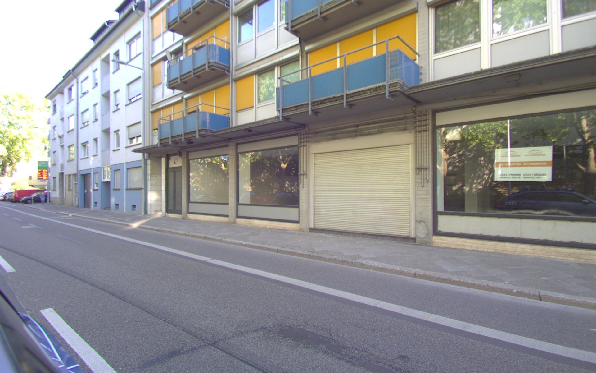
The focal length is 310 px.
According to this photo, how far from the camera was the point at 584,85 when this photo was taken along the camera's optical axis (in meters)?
5.93

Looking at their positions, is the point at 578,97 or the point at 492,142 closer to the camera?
the point at 578,97

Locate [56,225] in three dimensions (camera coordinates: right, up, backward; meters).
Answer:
(-11.72, -1.93, -15.29)

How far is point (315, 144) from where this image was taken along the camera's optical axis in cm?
1032

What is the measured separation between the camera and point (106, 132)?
2479 cm

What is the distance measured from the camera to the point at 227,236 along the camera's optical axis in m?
10.3

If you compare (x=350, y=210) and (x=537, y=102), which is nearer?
(x=537, y=102)

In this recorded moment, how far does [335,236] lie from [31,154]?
3517 inches

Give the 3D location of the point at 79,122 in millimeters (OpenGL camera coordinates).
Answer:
(-19951, 5733, -28874)

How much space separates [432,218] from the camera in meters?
7.73

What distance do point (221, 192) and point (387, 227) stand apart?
10982 mm

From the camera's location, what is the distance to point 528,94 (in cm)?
655

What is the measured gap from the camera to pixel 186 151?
623 inches

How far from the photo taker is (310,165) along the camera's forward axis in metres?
10.5

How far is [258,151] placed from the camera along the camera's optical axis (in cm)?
1222

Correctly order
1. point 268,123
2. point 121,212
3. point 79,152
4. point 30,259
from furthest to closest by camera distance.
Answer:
1. point 79,152
2. point 121,212
3. point 268,123
4. point 30,259

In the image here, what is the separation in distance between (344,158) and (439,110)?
294 centimetres

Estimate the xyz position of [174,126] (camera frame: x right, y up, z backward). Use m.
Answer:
(-5.26, 2.52, -13.71)

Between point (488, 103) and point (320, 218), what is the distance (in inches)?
219

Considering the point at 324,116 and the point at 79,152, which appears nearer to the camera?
the point at 324,116

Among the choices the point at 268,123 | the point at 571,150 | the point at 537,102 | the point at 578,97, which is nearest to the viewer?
the point at 578,97

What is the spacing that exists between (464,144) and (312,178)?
6.31 m

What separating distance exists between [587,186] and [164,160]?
22.5 metres
